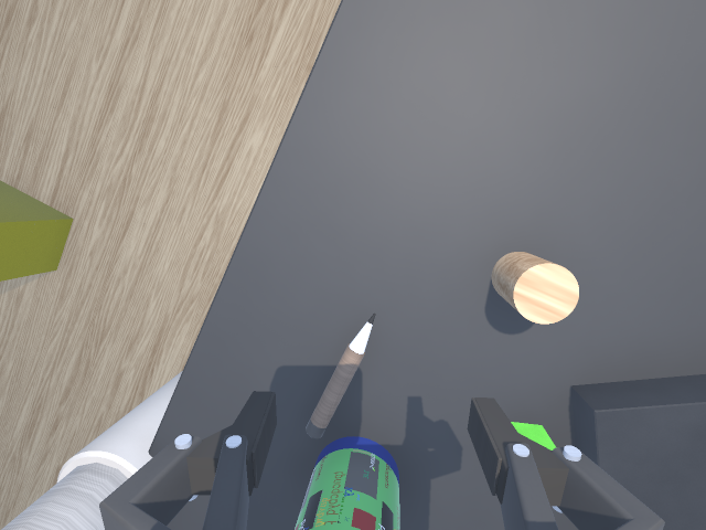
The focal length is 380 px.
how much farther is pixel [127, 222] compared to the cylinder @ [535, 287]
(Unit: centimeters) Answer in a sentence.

The front-to-back separation from the cylinder @ [535, 287] back to pixel [127, 222] is 108.4 cm.

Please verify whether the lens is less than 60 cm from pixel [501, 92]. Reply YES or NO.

YES.

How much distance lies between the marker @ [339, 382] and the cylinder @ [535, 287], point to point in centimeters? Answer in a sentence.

The Euclidean distance from the marker @ [339, 382] to the cylinder @ [535, 287] measures 15.0 cm.

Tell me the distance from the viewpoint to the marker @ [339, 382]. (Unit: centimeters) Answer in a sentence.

In this image, the depth of the marker @ [339, 382] is roughly 27.6 cm.

